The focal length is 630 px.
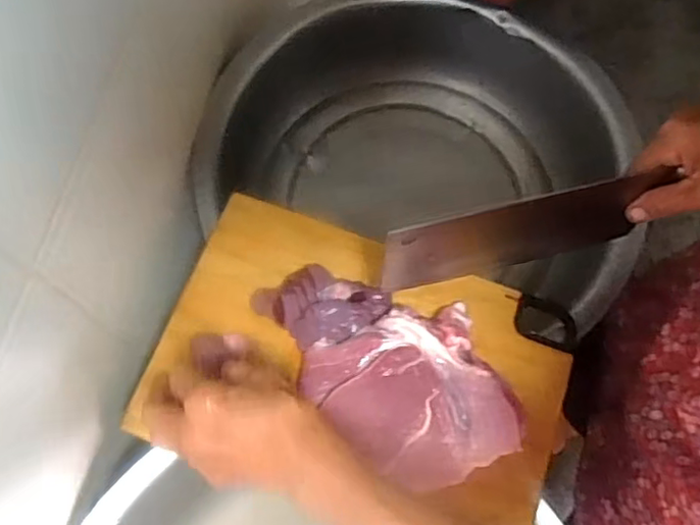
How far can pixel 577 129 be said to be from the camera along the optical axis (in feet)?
2.426

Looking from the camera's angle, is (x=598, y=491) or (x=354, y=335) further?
(x=598, y=491)

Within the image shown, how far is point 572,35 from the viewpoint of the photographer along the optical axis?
1.570 m

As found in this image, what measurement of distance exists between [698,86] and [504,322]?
1190 millimetres

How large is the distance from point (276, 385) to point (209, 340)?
0.119 m

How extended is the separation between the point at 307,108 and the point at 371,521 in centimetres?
51.0

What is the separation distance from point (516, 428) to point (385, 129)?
40.0 cm

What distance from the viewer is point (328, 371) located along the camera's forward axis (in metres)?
0.502

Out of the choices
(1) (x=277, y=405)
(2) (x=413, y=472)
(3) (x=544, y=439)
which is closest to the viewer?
(1) (x=277, y=405)

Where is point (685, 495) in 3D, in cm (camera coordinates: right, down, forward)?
(23.4, 16.3, 45.9)

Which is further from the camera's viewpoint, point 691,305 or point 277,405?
point 691,305

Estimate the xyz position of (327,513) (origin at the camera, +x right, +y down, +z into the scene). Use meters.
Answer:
(-0.013, 0.139, 0.354)

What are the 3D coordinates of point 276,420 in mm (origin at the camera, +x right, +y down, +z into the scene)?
(-45, 95, 382)

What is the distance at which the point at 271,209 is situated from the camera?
0.575m

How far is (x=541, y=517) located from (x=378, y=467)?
0.485 feet

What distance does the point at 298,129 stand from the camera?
2.417 ft

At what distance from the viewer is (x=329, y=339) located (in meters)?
0.517

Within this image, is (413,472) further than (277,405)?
Yes

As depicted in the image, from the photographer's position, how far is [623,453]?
602mm

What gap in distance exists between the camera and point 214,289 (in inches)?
21.44

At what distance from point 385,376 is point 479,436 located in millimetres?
82

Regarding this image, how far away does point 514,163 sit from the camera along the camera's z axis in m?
0.745

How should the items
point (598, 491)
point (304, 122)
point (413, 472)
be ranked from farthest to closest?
point (304, 122) > point (598, 491) > point (413, 472)
